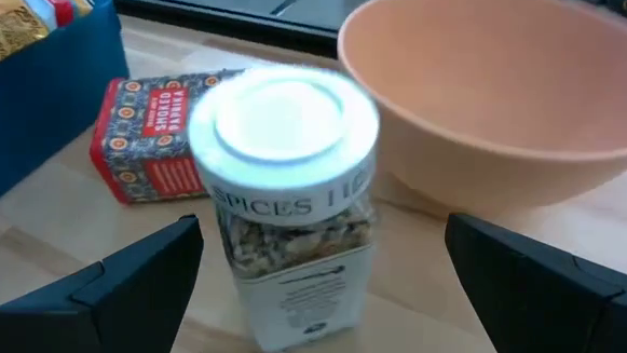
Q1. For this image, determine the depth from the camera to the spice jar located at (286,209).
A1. Maybe 7.4 centimeters.

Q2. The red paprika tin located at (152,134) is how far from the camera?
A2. Roughly 17.4 centimeters.

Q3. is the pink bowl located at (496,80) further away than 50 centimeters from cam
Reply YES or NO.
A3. NO.

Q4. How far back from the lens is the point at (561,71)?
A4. 19.8 centimeters from the camera.

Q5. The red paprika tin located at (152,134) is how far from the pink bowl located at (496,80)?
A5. Around 20.3 centimeters.

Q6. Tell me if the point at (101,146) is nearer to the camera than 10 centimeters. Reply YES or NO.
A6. NO.

